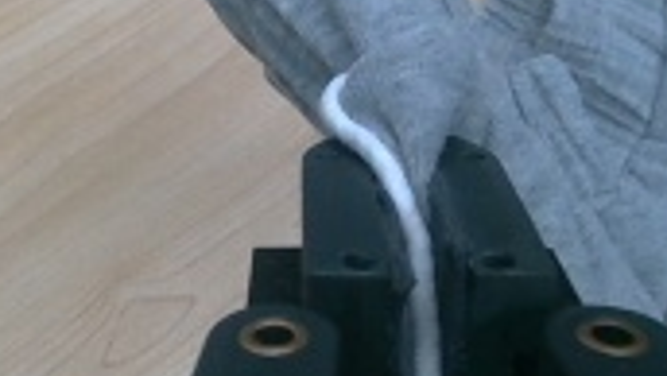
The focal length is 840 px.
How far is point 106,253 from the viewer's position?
0.252 meters

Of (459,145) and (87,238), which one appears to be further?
(87,238)

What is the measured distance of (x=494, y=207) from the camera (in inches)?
3.65

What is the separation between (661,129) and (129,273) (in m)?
0.168

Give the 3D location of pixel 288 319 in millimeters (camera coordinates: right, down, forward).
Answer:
(-4, 12, 75)

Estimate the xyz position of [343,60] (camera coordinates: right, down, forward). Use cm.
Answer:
(0.1, -2.0, 12.8)

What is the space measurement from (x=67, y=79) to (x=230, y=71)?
0.055m

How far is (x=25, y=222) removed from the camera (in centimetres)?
25.6

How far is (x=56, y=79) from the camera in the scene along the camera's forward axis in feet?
0.921

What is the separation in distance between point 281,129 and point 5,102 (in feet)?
0.304

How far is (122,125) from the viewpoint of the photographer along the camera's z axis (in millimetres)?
273

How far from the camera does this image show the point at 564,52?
27.3 centimetres

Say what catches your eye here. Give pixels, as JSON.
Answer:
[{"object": "white drawstring", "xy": [397, 203]}]

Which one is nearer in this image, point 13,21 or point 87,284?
point 87,284

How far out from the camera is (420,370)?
91 millimetres

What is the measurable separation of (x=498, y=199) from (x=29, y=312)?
7.33 inches

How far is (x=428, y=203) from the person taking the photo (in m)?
0.100

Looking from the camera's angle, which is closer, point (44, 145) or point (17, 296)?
point (17, 296)
